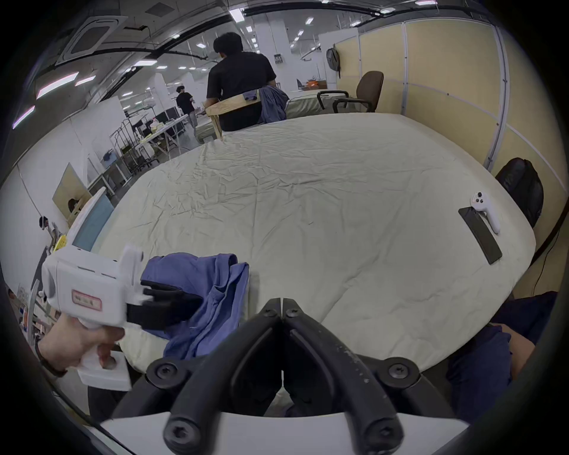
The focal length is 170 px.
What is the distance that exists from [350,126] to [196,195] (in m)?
0.737

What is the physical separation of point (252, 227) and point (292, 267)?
5.25 inches

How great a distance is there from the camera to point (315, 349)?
5.8 centimetres

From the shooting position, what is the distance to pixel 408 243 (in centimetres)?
25.4

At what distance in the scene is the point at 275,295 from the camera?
252 millimetres

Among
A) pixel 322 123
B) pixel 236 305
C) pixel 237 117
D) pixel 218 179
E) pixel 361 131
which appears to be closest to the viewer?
pixel 236 305

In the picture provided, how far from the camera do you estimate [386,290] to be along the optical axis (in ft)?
0.709

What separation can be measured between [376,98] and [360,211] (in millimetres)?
1235

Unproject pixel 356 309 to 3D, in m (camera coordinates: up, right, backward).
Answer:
(-0.118, 0.104, -0.211)

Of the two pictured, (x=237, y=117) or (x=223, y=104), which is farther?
(x=237, y=117)

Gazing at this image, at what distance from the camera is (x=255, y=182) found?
1.541 ft

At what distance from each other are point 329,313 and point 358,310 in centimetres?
4.2

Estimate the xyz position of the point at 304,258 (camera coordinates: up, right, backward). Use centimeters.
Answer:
(-5.3, 3.3, -28.4)

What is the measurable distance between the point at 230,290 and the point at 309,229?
0.594 feet

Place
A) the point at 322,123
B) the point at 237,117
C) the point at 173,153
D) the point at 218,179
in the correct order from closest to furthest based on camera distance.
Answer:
the point at 218,179, the point at 322,123, the point at 237,117, the point at 173,153

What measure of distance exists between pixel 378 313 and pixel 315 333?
0.632 ft

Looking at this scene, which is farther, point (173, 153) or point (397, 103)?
point (173, 153)

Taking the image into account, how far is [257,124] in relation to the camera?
1.126m

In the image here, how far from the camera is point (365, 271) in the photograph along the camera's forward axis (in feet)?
0.802

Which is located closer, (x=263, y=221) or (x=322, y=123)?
(x=263, y=221)

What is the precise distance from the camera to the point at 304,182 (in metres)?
0.422

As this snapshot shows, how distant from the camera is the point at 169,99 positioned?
4.544 m

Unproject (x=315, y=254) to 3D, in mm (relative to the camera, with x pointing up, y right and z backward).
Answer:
(-45, 54, -286)
